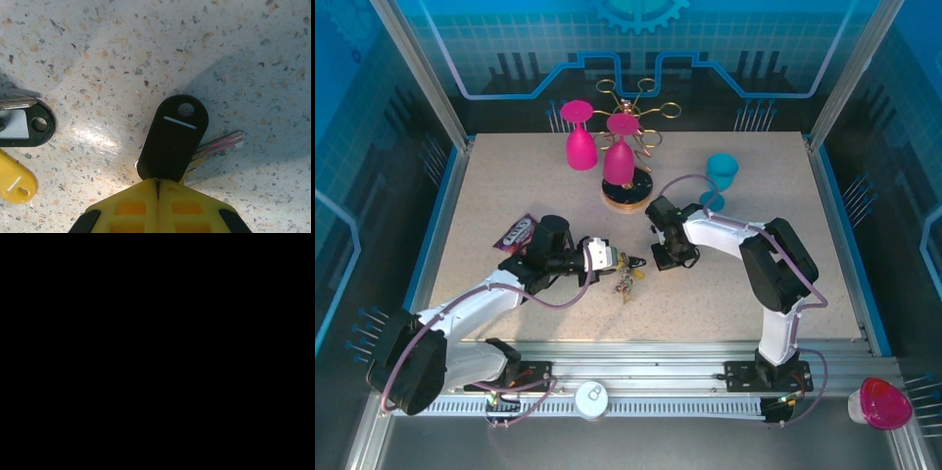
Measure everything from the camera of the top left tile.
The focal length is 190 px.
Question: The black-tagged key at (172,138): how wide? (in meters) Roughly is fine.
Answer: 0.02 meters

